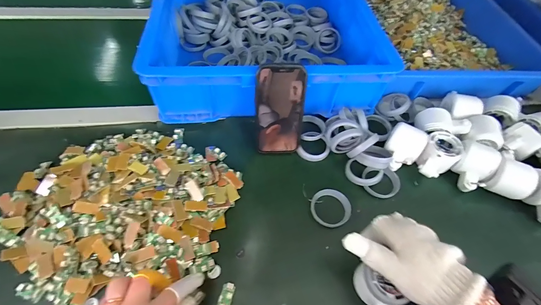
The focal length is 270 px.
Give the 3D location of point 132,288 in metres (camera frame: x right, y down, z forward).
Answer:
(-0.144, 0.142, 0.282)

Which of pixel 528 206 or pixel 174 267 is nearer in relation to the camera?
pixel 174 267

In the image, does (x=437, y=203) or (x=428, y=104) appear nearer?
(x=437, y=203)

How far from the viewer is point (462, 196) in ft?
1.494

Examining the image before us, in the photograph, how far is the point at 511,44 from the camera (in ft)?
2.238

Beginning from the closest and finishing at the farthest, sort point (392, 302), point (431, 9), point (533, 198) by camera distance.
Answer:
point (392, 302), point (533, 198), point (431, 9)

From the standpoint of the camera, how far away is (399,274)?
0.298m

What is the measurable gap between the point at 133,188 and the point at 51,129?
235mm

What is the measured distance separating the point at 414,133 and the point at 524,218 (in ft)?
0.716

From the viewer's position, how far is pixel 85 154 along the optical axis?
442 millimetres

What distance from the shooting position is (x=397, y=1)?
0.713 m

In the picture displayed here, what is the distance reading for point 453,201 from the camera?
454 millimetres

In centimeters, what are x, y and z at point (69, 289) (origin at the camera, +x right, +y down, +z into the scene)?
(-24.7, 16.7, 33.1)

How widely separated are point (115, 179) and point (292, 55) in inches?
17.01

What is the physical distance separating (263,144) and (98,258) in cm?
27.9

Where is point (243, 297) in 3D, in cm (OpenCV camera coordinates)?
(-3.6, 19.1, 35.7)

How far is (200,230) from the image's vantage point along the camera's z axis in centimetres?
38.2

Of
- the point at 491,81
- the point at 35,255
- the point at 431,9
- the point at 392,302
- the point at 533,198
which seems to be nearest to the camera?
the point at 392,302

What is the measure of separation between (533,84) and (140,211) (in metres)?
0.813

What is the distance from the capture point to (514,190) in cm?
42.8

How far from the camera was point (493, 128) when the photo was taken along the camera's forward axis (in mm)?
474

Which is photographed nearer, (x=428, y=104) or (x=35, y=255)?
(x=35, y=255)

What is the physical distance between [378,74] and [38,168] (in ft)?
1.894
